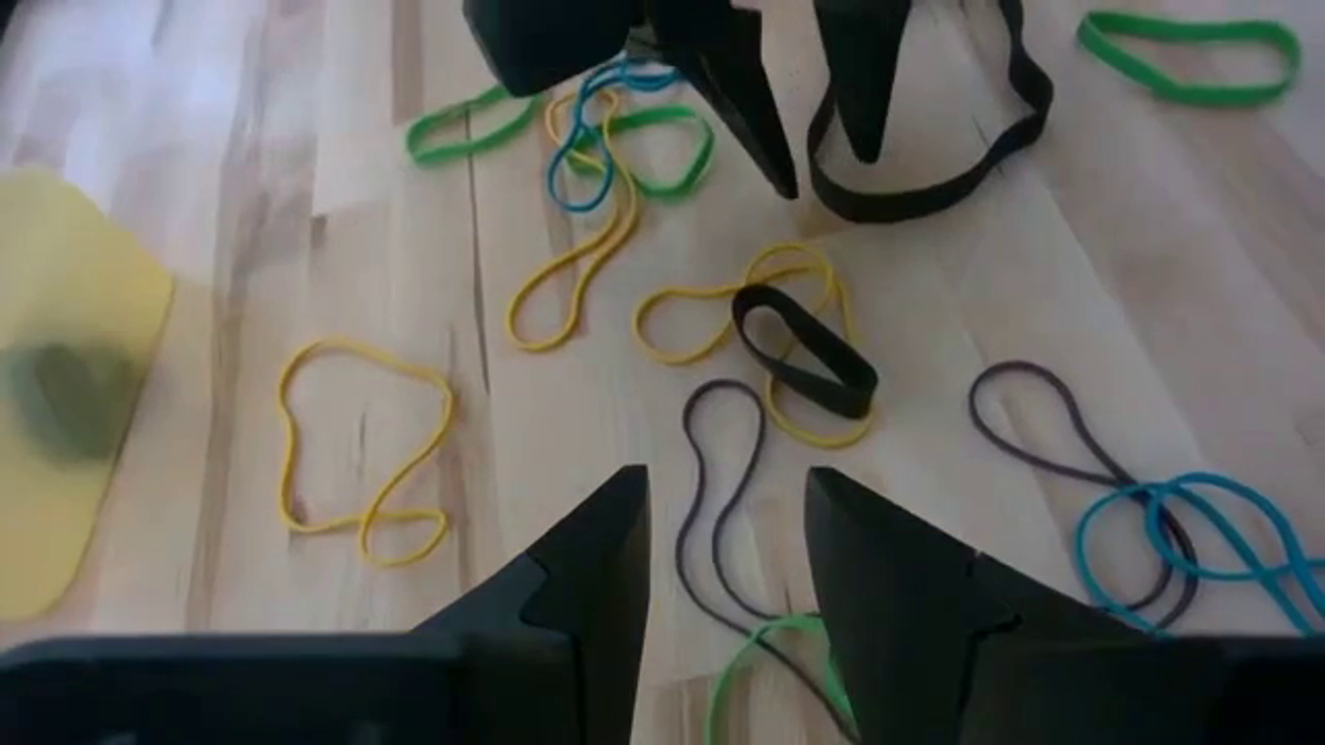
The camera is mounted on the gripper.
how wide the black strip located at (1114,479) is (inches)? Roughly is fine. About 1 in
